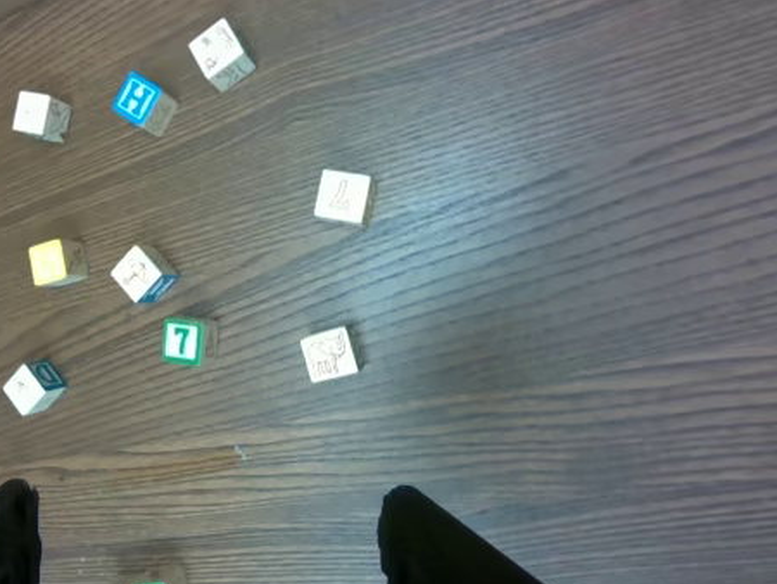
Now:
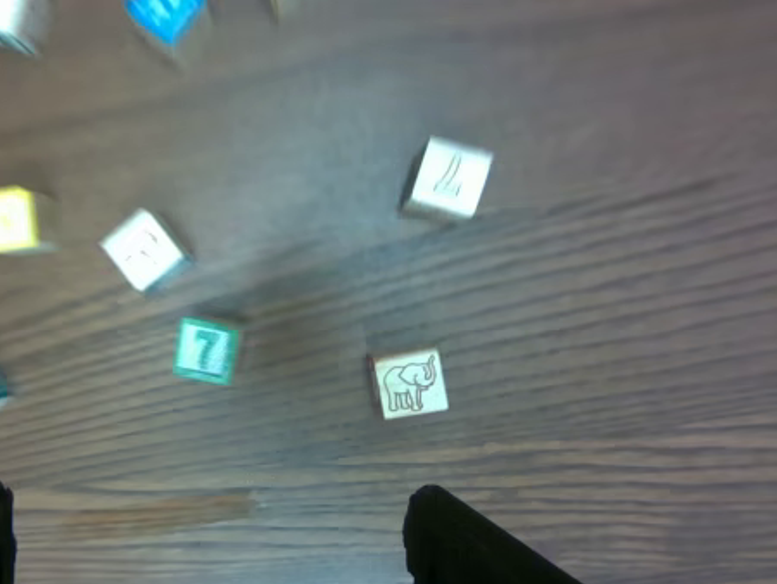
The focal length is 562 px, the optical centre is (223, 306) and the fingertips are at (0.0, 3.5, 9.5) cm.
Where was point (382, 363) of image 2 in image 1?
[305, 340]
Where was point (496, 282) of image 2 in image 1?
[402, 271]
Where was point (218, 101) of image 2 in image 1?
[186, 158]
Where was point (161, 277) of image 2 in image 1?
[153, 292]
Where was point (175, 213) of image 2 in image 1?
[163, 243]
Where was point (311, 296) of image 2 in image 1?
[264, 295]
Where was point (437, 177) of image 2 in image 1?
[331, 197]
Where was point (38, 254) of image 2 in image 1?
[76, 283]
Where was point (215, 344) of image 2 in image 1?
[188, 336]
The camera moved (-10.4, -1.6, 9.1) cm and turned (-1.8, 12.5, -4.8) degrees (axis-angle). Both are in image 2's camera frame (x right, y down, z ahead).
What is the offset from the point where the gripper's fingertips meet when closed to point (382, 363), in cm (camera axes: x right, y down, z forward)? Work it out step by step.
In image 1: (305, 340)
Lens distortion: small
Corrected for the turn = (305, 340) rotated by (1.8, -12.5, 4.8) degrees = (179, 324)
Disparity in x = 179 − 382 = -203 px
Pixels from centre = 179 − 223 = -44 px
Depth = (focal length × move right − pixels from centre × move ahead) / disparity = (562 × (-10.4) − (-44) × 9.1) / (-203) = (-5844.8 − (-400.4)) / (-203) = -5444.4 / (-203) = 26.8 cm
Right of the camera = (x − centre x) × depth / focal length = (382 − 223) × 26.8 / 562 = 7.6 cm
Down from the camera = (y − centre y) × depth / focal length = (363 − 306) × 26.8 / 562 = 2.7 cm
Offset = (right, down, depth) − fingertips = (7.6, 2.7, 26.8) − (0.0, 3.5, 9.5) = (7.6, -0.8, 17.3) cm
Would closing now pinch that exact spot? no
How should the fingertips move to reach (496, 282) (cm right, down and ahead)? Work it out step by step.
In image 1: (402, 271)
Lens distortion: small
Corrected for the turn = (402, 271) rotated by (1.8, -12.5, 4.8) degrees = (277, 265)
Disparity in x = 277 − 496 = -219 px
Pixels from centre = 277 − 223 = 54 px
Depth = (focal length × move right − pixels from centre × move ahead) / disparity = (562 × (-10.4) − 54 × 9.1) / (-219) = (-5844.8 − 491.4) / (-219) = -6336.2 / (-219) = 28.9 cm
Right of the camera = (x − centre x) × depth / focal length = (496 − 223) × 28.9 / 562 = 14.0 cm
Down from the camera = (y − centre y) × depth / focal length = (282 − 306) × 28.9 / 562 = -1.2 cm
Offset = (right, down, depth) − fingertips = (14.0, -1.2, 28.9) − (0.0, 3.5, 9.5) = (14.0, -4.7, 19.4) cm
Would closing now pinch that exact spot? no
